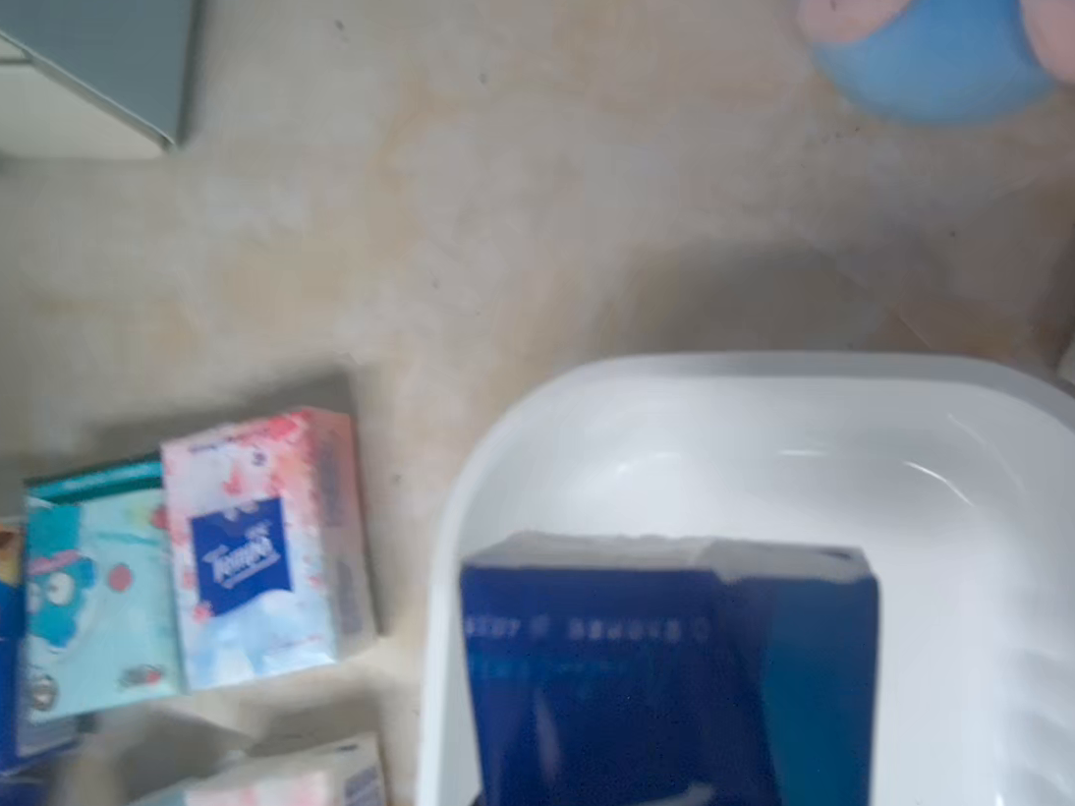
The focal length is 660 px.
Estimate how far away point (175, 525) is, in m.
0.206
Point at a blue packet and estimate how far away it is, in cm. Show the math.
Location: (664, 735)
Endpoints: (482, 787), (869, 787)
Span in pixels = 869 - 482 = 387 px
Physical span ≈ 3.7 cm
Distance from the camera = focal length * physical span / span in pixels = 660 * 3.7 / 387 = 6.3 cm
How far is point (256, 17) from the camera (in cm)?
25.0
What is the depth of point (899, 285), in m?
0.211
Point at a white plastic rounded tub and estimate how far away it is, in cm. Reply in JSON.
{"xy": [1039, 780], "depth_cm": 19.3}
